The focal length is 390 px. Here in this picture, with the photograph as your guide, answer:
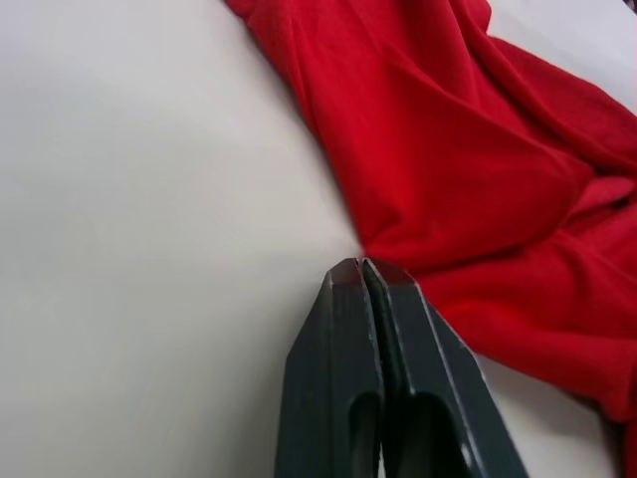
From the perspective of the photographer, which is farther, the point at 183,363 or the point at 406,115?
the point at 406,115

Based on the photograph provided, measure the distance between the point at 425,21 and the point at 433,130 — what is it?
62 millimetres

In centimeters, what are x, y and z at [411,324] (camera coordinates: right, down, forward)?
(1.6, 1.5, 6.6)

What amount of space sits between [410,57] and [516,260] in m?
0.086

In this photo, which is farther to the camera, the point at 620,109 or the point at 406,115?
the point at 620,109

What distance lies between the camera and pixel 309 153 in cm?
12.5

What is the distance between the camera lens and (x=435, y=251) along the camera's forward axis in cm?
10.3

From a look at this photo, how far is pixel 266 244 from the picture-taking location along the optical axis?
0.102 meters

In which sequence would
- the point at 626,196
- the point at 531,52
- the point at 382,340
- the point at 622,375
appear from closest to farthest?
the point at 382,340 < the point at 622,375 < the point at 626,196 < the point at 531,52

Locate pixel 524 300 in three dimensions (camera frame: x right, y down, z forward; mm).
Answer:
(56, 17, 106)

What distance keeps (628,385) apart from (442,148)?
8.1 centimetres

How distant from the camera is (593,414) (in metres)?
0.112

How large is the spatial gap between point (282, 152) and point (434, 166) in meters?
0.047

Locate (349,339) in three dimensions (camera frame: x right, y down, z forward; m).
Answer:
(0.005, 0.016, 0.062)

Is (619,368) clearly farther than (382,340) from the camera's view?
Yes

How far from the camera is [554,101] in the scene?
0.572 feet

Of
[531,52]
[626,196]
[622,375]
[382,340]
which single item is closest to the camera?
[382,340]

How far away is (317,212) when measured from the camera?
0.377 ft

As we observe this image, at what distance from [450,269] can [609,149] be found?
0.120m

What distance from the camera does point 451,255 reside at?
0.105m

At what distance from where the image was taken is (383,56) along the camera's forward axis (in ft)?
0.463

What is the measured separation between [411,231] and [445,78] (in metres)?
0.077

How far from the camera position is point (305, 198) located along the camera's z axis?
11.6cm
